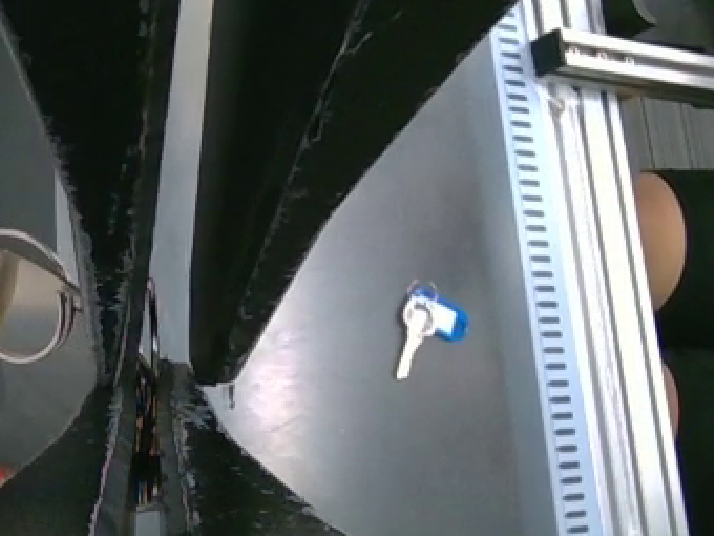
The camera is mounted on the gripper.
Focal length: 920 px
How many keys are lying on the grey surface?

Just one

does the camera sit more than 1000 millimetres from the metal plate at [439, 473]

No

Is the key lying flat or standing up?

It is lying flat on the surface.

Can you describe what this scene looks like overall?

A smooth grey work surface is seen from above, with a silver key and its blue tag resting on it. Dark gripper parts cover much of the left and top of the view, and a slotted strip and metal rail run along the right. Part of a person dressed in dark clothing is visible beyond the rail.

